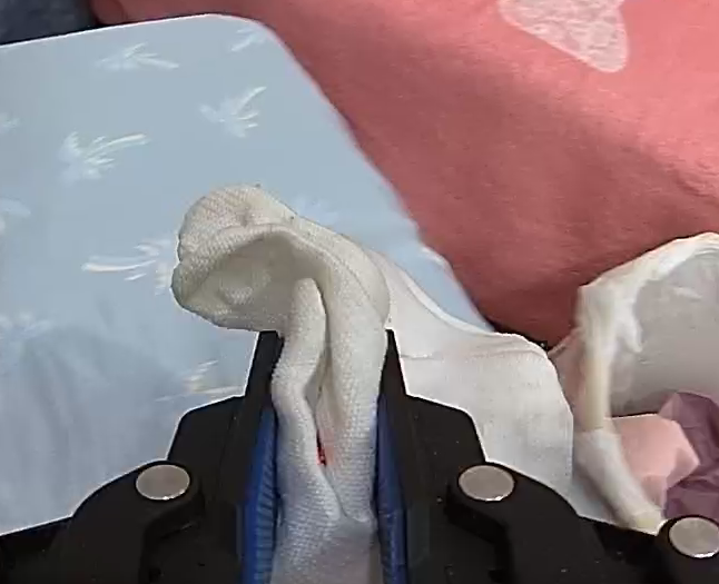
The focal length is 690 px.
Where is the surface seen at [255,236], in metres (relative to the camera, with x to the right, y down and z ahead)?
(-0.018, -0.009, 0.117)

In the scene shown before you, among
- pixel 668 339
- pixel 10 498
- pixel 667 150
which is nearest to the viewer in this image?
pixel 10 498

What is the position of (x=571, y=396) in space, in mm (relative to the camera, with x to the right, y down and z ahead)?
(103, 53, 324)

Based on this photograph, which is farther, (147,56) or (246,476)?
(147,56)

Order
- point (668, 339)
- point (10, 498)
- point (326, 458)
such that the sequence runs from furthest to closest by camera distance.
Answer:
1. point (668, 339)
2. point (10, 498)
3. point (326, 458)

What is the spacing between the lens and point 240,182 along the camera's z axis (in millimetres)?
381

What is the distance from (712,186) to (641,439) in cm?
18.4

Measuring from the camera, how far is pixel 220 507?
82 millimetres

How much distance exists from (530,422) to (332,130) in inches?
12.71

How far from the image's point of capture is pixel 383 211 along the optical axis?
0.387 metres

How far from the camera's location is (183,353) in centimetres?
30.9

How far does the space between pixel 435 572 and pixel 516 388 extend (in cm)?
5.8

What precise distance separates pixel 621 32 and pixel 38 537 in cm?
52.7

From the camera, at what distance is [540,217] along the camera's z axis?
19.26 inches

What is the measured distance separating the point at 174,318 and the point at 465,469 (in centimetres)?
25.3

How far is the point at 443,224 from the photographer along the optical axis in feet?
1.771

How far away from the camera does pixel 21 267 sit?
1.040 feet

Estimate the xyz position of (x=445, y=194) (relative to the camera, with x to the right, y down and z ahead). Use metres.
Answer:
(0.067, -0.075, 0.523)

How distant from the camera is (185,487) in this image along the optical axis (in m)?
0.081

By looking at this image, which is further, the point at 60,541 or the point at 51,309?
the point at 51,309

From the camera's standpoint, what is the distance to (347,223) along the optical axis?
0.375 metres

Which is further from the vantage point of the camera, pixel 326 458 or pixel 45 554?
pixel 326 458

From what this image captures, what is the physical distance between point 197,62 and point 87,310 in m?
0.212
